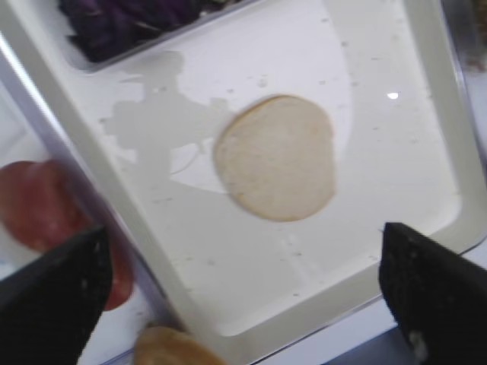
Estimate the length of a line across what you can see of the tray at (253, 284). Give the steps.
Real size ≈ 24.8 cm
Edge pixels: (105, 196), (442, 15)
Size in pixels = √((442 - 105)² + (196 - 15)²) = 383 px
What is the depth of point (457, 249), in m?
0.294
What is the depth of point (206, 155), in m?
0.255
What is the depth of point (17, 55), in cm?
21.0
